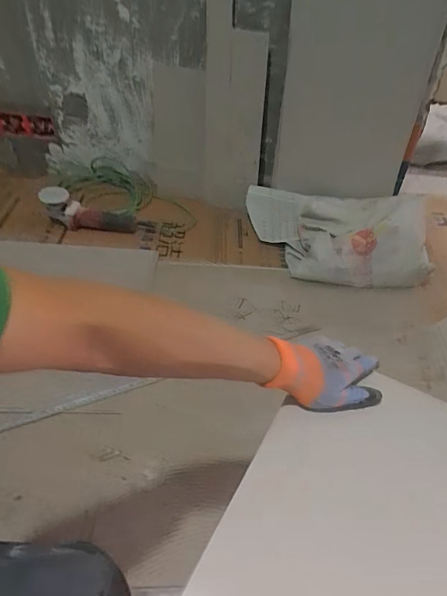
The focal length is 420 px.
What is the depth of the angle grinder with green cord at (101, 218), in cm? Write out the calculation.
Opposite edges: (38, 192), (150, 199)
True size ≈ 35.7 cm
Size in pixels = sqrt((150 - 38)^2 + (199 - 192)^2) = 112 px
Depth = focal length * true size / size in pixels = 420 * 35.7 / 112 = 133.9 cm
